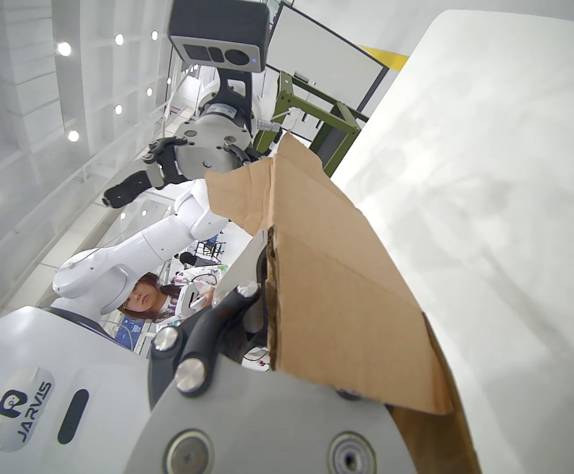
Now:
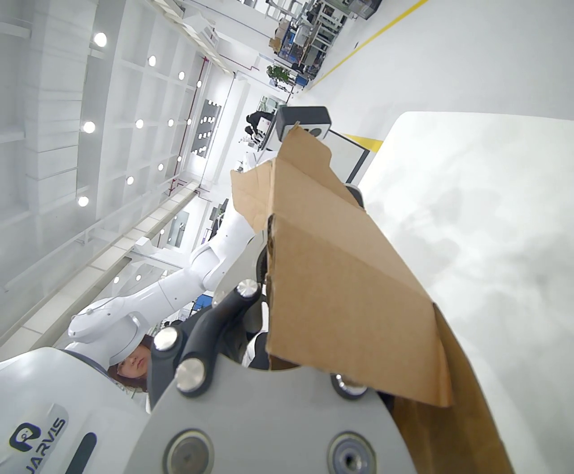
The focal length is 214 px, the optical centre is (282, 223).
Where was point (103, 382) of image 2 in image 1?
[91, 338]
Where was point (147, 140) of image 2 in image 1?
[130, 60]
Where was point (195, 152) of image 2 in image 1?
[186, 72]
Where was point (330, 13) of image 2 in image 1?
out of view
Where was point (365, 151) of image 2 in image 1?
[383, 68]
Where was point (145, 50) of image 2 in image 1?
out of view
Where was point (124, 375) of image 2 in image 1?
[132, 309]
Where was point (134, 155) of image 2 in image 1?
[118, 79]
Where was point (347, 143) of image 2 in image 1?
[362, 57]
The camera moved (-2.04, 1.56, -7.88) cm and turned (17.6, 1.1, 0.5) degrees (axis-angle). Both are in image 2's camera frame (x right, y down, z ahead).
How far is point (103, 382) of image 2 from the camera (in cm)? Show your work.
In image 1: (91, 338)
Lens distortion: too large to triangulate
Depth by eye ≈ 33.3 cm
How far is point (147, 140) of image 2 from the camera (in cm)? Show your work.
In image 1: (130, 60)
Lens distortion: too large to triangulate
Depth by eye ≈ 488.4 cm
